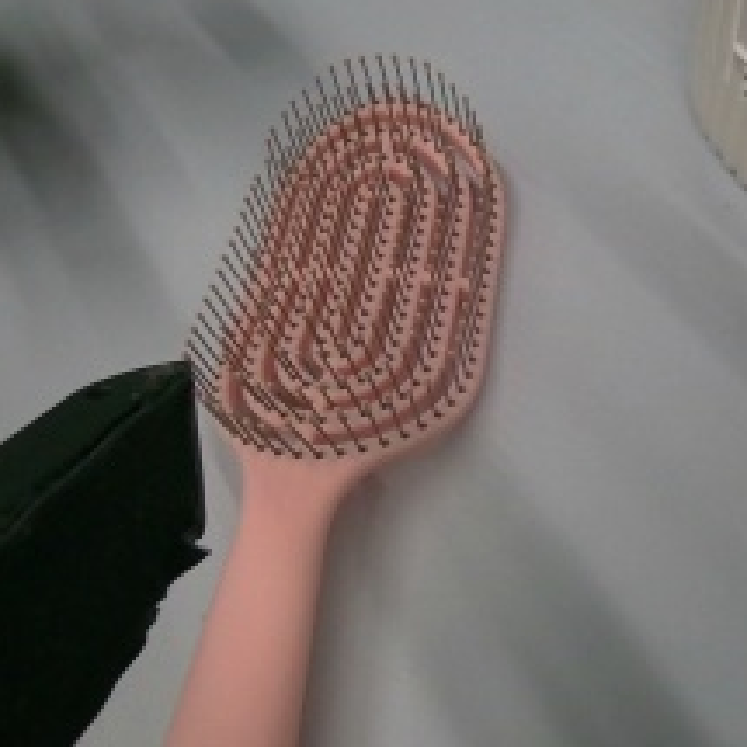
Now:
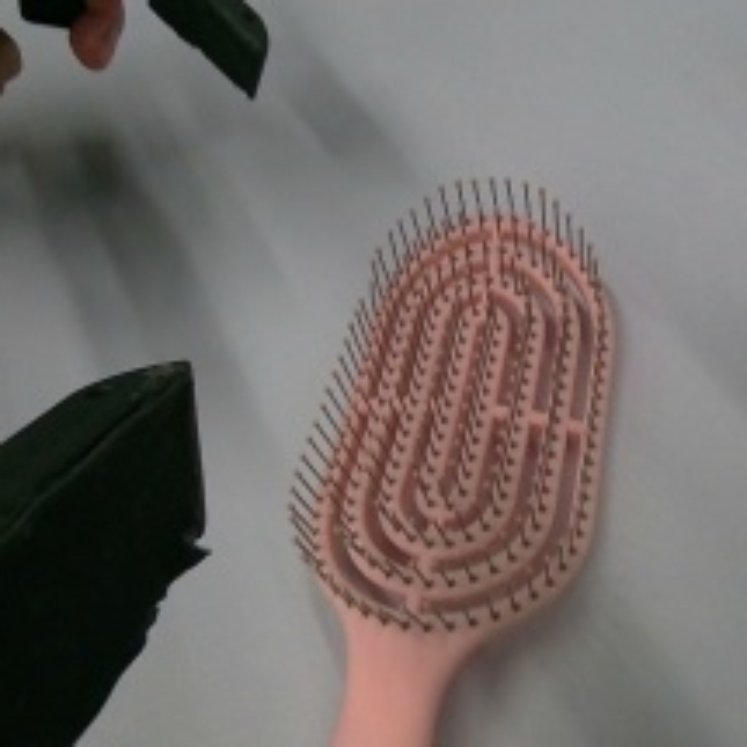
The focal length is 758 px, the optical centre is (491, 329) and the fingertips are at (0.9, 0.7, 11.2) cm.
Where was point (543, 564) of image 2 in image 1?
[432, 400]
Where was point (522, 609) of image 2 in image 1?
[411, 437]
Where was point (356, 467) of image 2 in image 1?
[256, 331]
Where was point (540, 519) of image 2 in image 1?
[430, 363]
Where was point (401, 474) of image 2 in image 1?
[298, 332]
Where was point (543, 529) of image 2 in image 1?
[433, 371]
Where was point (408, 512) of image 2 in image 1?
[304, 363]
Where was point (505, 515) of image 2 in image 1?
[396, 361]
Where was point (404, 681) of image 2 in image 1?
[295, 503]
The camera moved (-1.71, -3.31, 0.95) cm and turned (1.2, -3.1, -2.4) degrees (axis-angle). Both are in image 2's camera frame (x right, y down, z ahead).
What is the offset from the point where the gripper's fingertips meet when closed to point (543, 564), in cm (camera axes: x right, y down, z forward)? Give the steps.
Match in image 1: (432, 400)
Lens distortion: small
Corrected for the turn = (432, 400) rotated by (-1.2, 3.1, 2.4) degrees = (470, 414)
Disparity in y = 414 - 564 = -150 px
Pixels from centre = 414 - 329 = 85 px
Depth = (focal length * move down - pixels from centre * move ahead) / disparity = (758 * (-3.31) - 85 * 0.95) / (-150) = (-2508.98 - 80.75) / (-150) = -2589.73 / (-150) = 17.3 cm
Right of the camera = (x - centre x) * depth / focal length = (543 - 491) * 17.3 / 758 = 1.2 cm
Down from the camera = (y - centre y) * depth / focal length = (564 - 329) * 17.3 / 758 = 5.4 cm
Offset = (right, down, depth) - fingertips = (1.2, 5.4, 17.3) - (0.9, 0.7, 11.2) = (0.3, 4.7, 6.1) cm
Would the fingertips close on that exact spot? no
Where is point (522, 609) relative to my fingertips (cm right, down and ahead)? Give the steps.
Match in image 1: (411, 437)
Lens distortion: small
Corrected for the turn = (411, 437) rotated by (-1.2, 3.1, 2.4) degrees = (447, 450)
Disparity in y = 450 - 609 = -159 px
Pixels from centre = 450 - 329 = 121 px
Depth = (focal length * move down - pixels from centre * move ahead) / disparity = (758 * (-3.31) - 121 * 0.95) / (-159) = (-2508.98 - 114.95) / (-159) = -2623.93 / (-159) = 16.5 cm
Right of the camera = (x - centre x) * depth / focal length = (522 - 491) * 16.5 / 758 = 0.7 cm
Down from the camera = (y - centre y) * depth / focal length = (609 - 329) * 16.5 / 758 = 6.1 cm
Offset = (right, down, depth) - fingertips = (0.7, 6.1, 16.5) - (0.9, 0.7, 11.2) = (-0.2, 5.4, 5.3) cm
Would the fingertips close on that exact spot? no
